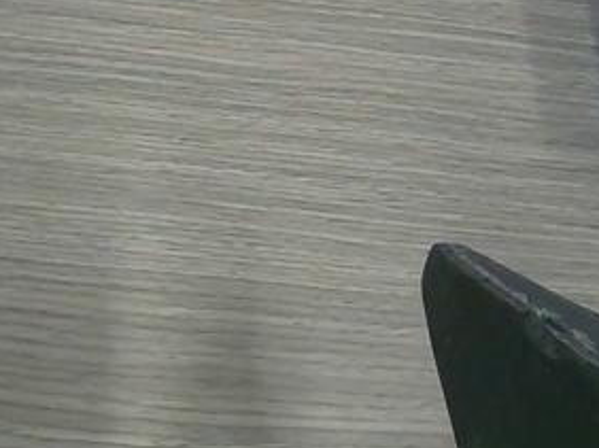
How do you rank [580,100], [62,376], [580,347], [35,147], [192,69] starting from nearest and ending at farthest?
[580,347] < [62,376] < [35,147] < [192,69] < [580,100]

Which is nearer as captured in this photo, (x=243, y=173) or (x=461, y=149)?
(x=243, y=173)

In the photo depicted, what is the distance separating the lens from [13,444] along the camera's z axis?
9.34 inches

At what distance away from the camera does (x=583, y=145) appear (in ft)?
1.02

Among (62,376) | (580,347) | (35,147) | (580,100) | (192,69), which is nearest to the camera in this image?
(580,347)

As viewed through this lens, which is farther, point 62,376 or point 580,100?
point 580,100

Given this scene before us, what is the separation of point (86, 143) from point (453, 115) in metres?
0.13

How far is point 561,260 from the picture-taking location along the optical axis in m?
0.29

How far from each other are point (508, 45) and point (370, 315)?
120 millimetres

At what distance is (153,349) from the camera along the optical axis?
0.26 metres

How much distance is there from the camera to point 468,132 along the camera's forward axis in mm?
302

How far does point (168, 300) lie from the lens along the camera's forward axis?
260mm

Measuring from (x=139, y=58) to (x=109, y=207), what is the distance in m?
0.06

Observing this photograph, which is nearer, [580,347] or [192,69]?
[580,347]

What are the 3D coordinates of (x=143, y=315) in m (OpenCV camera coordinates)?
(-0.048, 0.028, 0.257)

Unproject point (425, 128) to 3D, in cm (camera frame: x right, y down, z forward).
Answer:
(4.4, -3.4, 30.0)

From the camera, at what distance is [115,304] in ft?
0.84

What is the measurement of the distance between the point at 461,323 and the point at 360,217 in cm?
14.6

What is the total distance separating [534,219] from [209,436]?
133mm

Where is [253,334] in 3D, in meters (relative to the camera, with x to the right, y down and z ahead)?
(-0.015, 0.034, 0.263)

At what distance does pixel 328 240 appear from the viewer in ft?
0.91

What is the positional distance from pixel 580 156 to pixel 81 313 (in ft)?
0.60

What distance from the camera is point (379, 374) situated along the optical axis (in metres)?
0.27
